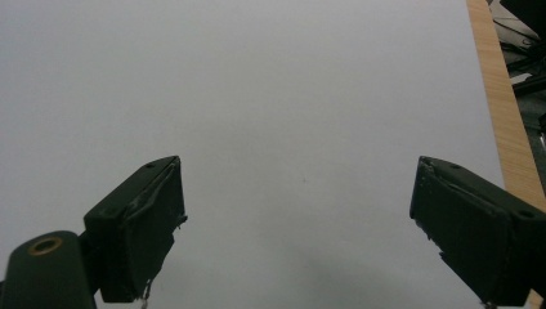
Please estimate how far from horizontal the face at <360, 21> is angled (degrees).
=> 0
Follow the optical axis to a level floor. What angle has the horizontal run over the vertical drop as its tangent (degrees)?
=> 36
